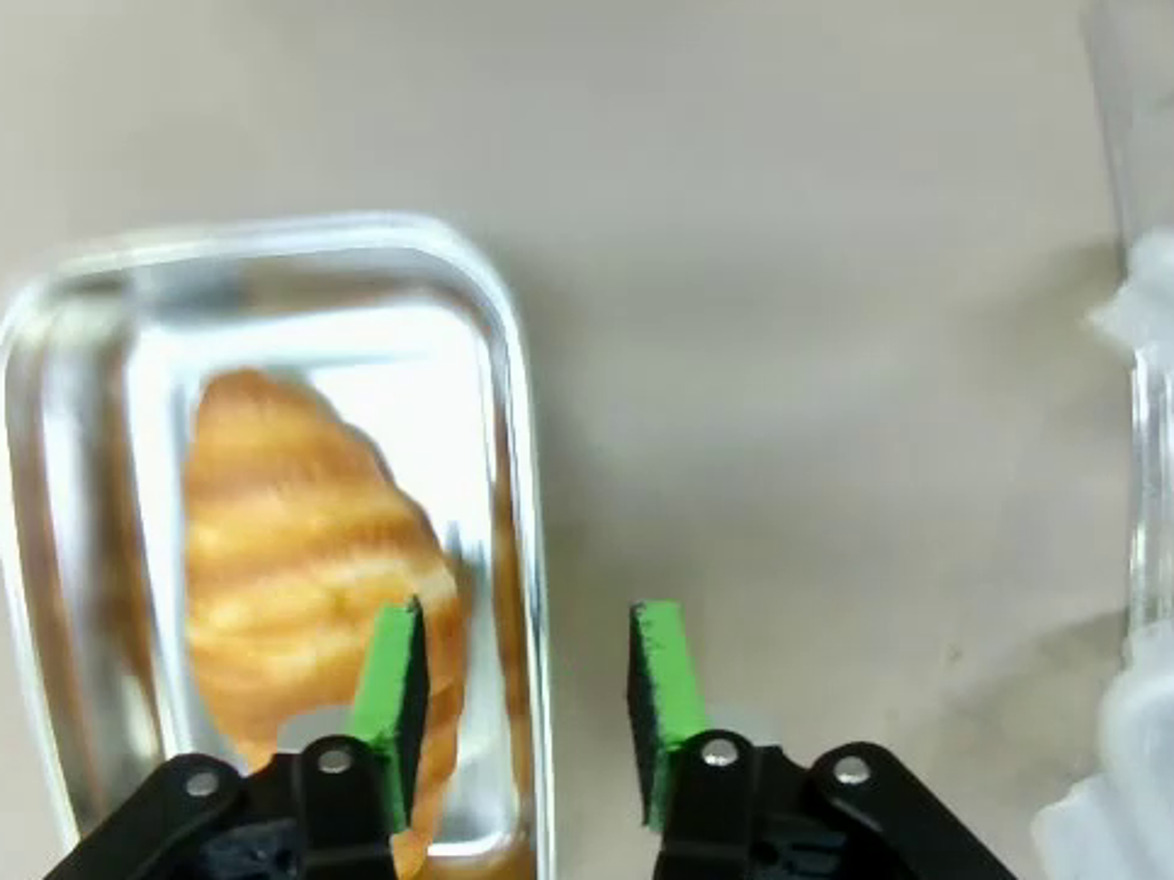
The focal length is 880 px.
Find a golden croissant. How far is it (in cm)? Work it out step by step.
Location: (307, 540)
Edge pixels: (187, 629), (462, 621)
Apparent span = sqrt((462 - 187)**2 + (629 - 621)**2) = 275 px
Actual span ~ 6.8 cm
Distance = focal length * actual span / apparent span = 880 * 6.8 / 275 = 21.8 cm
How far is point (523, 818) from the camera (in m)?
0.233
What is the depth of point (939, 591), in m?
0.220
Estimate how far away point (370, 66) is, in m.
0.230
